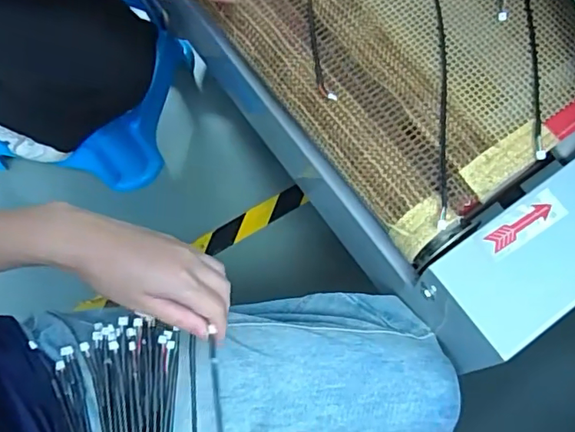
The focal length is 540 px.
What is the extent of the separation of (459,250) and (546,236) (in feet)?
0.223

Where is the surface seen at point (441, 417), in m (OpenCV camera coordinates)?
(0.128, 0.167, 0.430)

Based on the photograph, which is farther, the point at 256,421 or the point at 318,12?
the point at 318,12

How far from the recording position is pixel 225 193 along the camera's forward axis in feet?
3.567

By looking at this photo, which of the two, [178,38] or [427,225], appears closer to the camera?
[427,225]

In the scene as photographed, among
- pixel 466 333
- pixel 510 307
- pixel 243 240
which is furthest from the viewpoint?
pixel 243 240

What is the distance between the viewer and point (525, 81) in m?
0.451

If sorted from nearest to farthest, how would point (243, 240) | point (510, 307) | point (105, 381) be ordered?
point (510, 307) < point (105, 381) < point (243, 240)

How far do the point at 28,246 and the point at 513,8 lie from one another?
0.434 m

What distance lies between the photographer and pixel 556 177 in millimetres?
405

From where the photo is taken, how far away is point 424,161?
1.390ft

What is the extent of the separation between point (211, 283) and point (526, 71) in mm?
318

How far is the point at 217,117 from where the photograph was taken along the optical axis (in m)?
1.095

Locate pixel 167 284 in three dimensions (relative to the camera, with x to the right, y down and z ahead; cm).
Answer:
(-8.2, 4.8, 38.0)

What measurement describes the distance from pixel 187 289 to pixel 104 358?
10.0 centimetres

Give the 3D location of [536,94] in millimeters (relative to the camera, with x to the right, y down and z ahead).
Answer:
(211, -102, 445)

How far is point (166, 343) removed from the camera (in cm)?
42.9

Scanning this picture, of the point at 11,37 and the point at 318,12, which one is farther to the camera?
the point at 11,37

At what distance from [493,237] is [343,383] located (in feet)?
0.531

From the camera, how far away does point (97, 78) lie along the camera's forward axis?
643mm

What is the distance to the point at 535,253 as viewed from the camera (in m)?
0.387

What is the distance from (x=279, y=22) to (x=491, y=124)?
7.90 inches

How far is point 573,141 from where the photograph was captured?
435 mm
